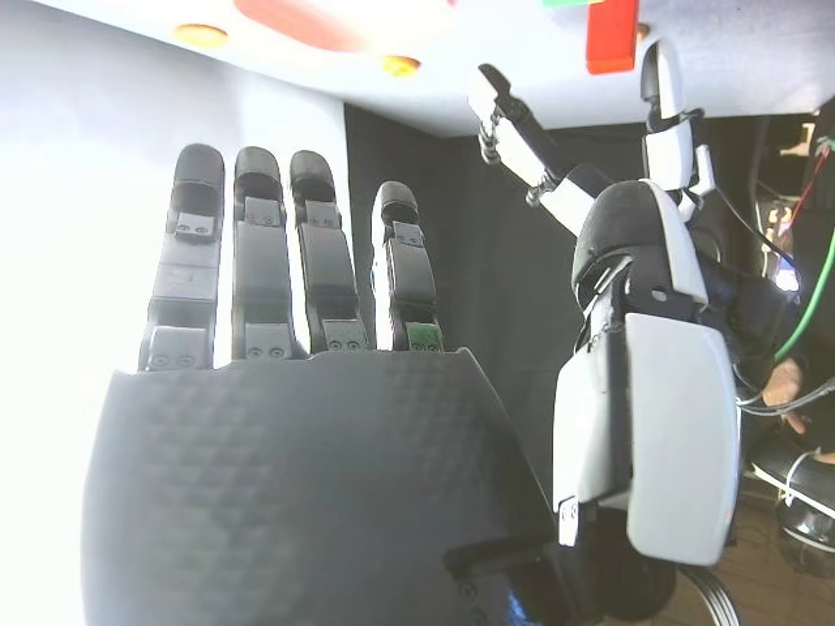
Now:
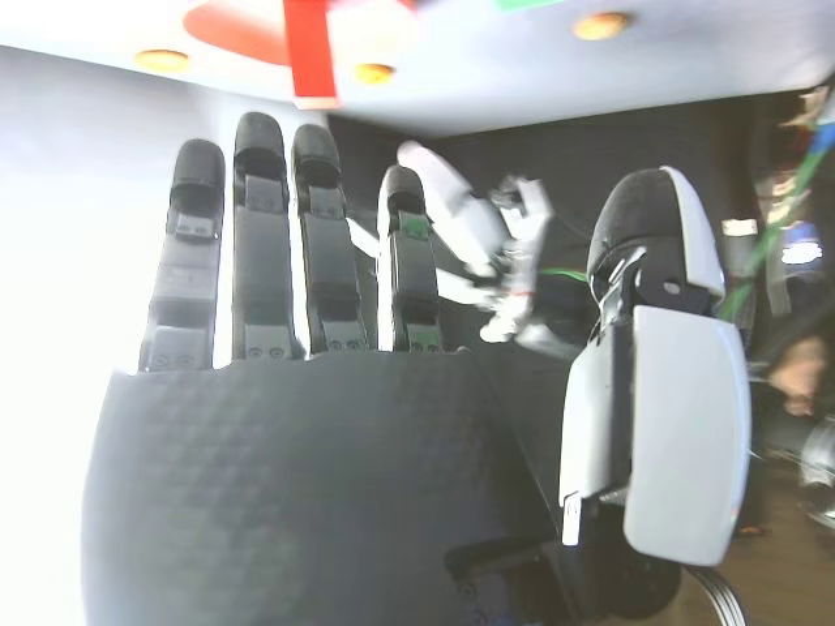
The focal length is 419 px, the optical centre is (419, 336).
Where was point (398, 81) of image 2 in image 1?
[422, 75]
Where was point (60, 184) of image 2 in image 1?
[91, 147]
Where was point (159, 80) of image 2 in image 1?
[192, 55]
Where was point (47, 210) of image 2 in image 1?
[77, 171]
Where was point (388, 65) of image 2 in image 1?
[414, 58]
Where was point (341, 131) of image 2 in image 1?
[359, 122]
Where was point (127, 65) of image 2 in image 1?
[165, 37]
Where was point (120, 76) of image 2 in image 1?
[155, 48]
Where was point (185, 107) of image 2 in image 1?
[215, 85]
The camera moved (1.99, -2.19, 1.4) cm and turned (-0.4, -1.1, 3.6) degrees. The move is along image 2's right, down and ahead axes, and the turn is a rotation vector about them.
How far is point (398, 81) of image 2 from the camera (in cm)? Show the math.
Match in image 1: (422, 75)
Lens distortion: small
Without the rotation = (422, 75) rotated by (0.4, 1.1, -3.6) degrees = (414, 71)
Shift in x = 414 - 398 = 16 px
Pixels from centre = 414 - 419 = -5 px
Depth = (focal length × move right - pixels from centre × move ahead) / shift = (419 × 1.99 - (-5) × 1.4) / 16 = (833.81 - (-7)) / 16 = 840.81 / 16 = 52.6 cm
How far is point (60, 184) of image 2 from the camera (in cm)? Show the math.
Match in image 1: (91, 147)
Lens distortion: too large to triangulate
Depth ≈ 37.8 cm
